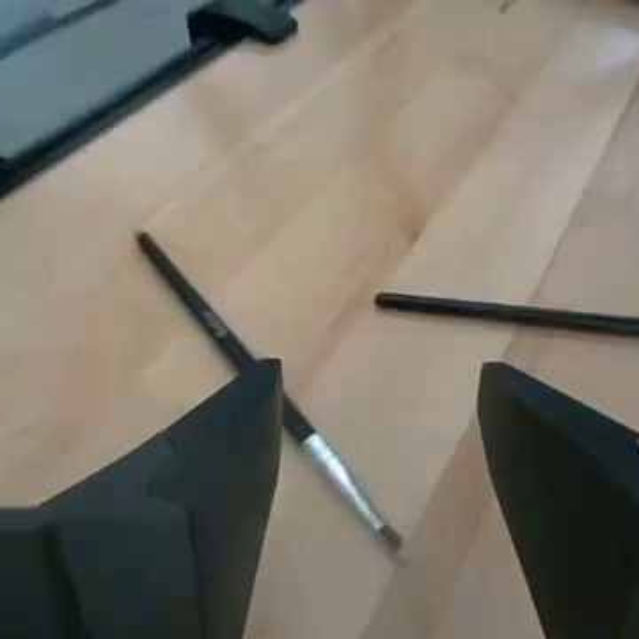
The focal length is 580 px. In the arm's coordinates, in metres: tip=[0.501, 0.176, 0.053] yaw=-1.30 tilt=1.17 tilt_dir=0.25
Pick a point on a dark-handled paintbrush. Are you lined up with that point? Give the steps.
Dark-handled paintbrush: pixel (327, 460)
Spot straight below the gripper: (370, 541)
Gap right in the image ≈ -0.011 m
Gap up in the image ≈ 0.022 m
Image right, in the arm's axes = (cos(yaw), sin(yaw)) = (cos(-1.30), sin(-1.30)) = (0.267, -0.964)
Image up, in the arm's axes = (-sin(yaw), cos(yaw)) = (0.964, 0.267)
Move = gap right · image right + gap up · image up = -0.011 · (0.267, -0.964) + 0.022 · (0.964, 0.267) = (0.018, 0.016) m
New position = tip + move = (0.501, 0.176) + (0.018, 0.016) = (0.519, 0.192) m
Distance to move = √(0.018² + 0.016²) = 0.024 m
Lined up (within 0.02 m)? 0.024 ≥ 0.02, so no
